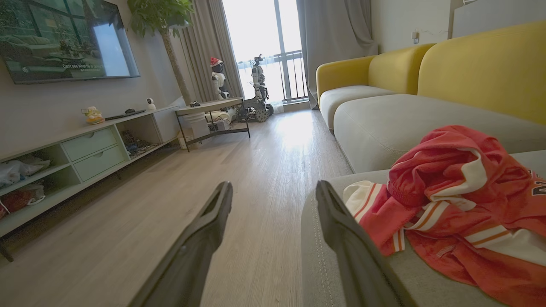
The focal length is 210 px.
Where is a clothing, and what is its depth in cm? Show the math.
Position in the image: (459, 201)
Opposite edges: (435, 269), (489, 136)
Size in the image = √((489 − 435)² + (269 − 136)²) = 144 px
Real size ≈ 17.4 cm
Depth = focal length × real size ÷ size in the image = 210 × 17.4 ÷ 144 = 25.4 cm
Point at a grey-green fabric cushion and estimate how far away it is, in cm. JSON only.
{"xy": [435, 291], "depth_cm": 22.7}
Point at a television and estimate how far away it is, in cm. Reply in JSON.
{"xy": [63, 35], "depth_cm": 166.1}
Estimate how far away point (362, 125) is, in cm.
99.0
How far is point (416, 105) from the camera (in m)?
1.07
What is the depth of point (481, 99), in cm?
89.4
